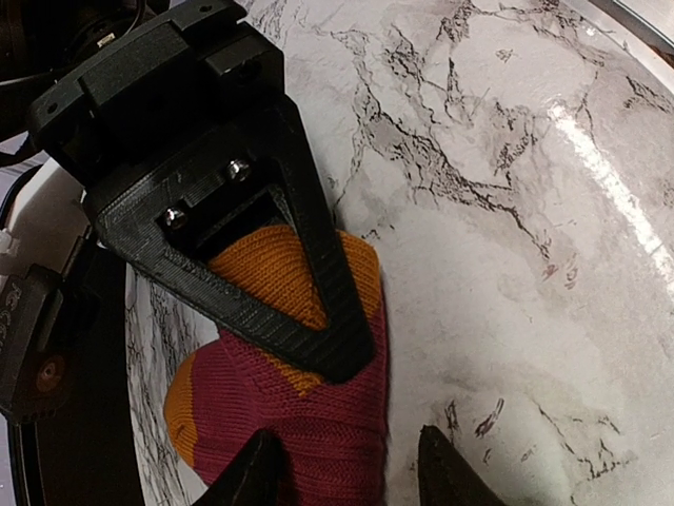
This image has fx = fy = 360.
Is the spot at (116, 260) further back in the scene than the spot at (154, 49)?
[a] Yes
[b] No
a
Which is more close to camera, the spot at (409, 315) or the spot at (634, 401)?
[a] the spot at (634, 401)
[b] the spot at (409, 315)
a
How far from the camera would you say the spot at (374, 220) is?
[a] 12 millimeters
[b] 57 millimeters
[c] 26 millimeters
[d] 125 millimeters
d
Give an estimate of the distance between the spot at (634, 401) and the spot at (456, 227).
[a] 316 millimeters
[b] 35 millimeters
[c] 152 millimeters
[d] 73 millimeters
d
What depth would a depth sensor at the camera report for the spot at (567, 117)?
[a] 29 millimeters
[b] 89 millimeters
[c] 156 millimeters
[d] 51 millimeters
b
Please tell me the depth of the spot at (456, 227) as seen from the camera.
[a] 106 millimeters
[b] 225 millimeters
a
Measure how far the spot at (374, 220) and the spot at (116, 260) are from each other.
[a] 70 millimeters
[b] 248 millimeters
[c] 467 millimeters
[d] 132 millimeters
b
